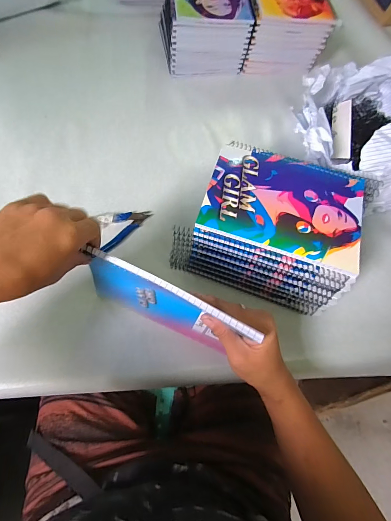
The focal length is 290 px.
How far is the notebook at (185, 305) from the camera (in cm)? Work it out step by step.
Edge pixels: (90, 263), (260, 344)
Actual size ~ 21.9 cm
Apparent size = sqrt((260 - 90)**2 + (344 - 263)**2) = 188 px
Depth = focal length * actual size / apparent size = 290 * 21.9 / 188 = 33.8 cm
